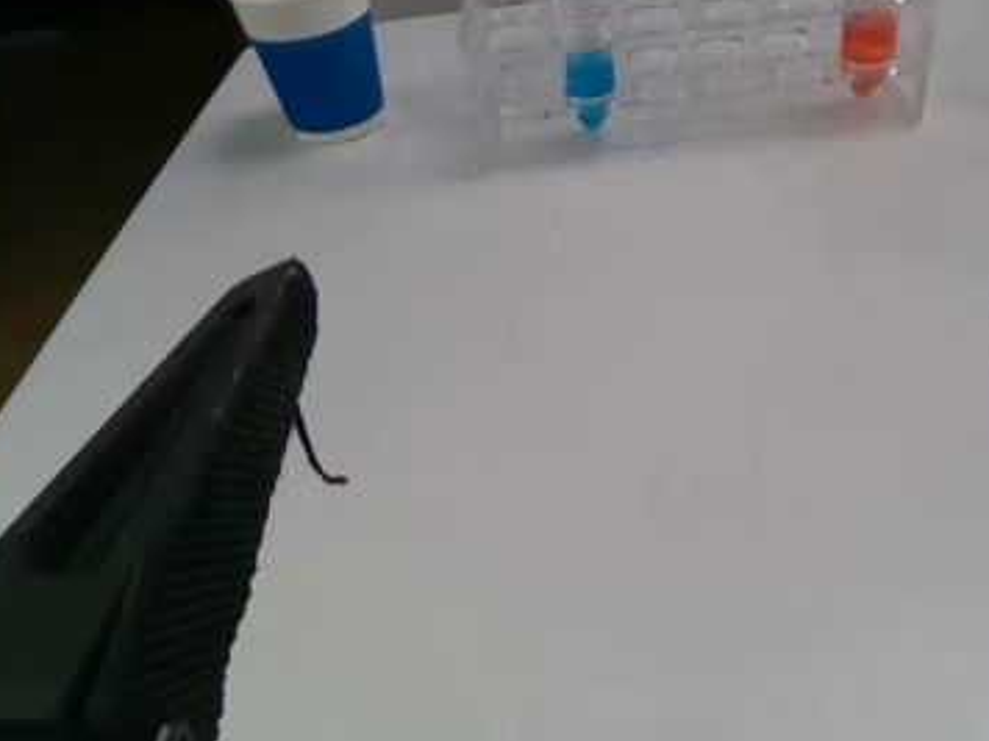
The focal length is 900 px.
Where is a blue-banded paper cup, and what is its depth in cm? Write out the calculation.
Position in the image: (301, 1)
Edge pixels: (259, 55), (374, 40)
Apparent size = sqrt((374 - 259)**2 + (55 - 40)**2) = 116 px
Actual size ~ 6.4 cm
Depth = focal length * actual size / apparent size = 900 * 6.4 / 116 = 49.7 cm
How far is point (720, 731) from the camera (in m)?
0.247
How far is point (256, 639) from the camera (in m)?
0.286
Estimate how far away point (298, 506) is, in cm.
32.5
